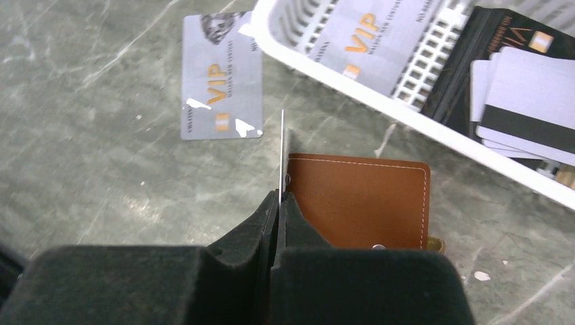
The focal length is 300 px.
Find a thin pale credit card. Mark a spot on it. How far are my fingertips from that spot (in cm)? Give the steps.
Where the fingertips would meet: at (281, 198), depth ≈ 14.9 cm
Thin pale credit card: at (222, 93), depth ≈ 19.2 cm
Forward = object depth − fingertip depth = 19.2 − 14.9 = 4.3 cm
Right of the fingertips ≈ -4.0 cm
Down from the fingertips ≈ -6.3 cm
Distance = √(forward² + right² + down²) = √(4.3² + (-4.0)² + (-6.3)²) = 8.6 cm
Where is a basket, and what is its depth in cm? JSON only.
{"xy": [296, 28], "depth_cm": 19.2}
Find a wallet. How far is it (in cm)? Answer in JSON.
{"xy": [362, 196], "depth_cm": 16.7}
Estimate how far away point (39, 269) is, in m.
0.032
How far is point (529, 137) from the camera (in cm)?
15.5
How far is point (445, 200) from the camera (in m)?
0.174
